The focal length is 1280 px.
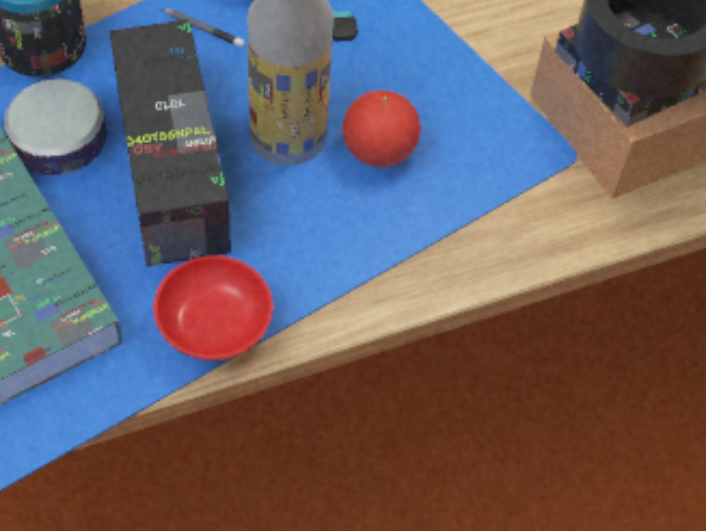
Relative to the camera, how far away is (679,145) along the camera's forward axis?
41.86 inches

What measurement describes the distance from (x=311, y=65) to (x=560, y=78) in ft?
0.736

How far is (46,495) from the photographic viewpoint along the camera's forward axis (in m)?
1.715

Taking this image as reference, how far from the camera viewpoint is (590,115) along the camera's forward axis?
1.062 meters

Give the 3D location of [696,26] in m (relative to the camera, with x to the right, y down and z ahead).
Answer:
(0.267, -0.188, 1.035)

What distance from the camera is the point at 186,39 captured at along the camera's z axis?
1.056 metres

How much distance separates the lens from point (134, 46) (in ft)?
3.441

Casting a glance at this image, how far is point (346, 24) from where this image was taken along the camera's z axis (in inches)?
45.74

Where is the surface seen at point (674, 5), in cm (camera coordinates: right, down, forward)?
(25.4, -20.8, 104.6)

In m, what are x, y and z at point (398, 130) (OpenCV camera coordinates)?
(0.036, -0.109, 1.042)

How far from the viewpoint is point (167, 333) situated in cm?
96.8

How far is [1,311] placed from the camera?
0.948m

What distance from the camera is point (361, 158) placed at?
106.1 cm
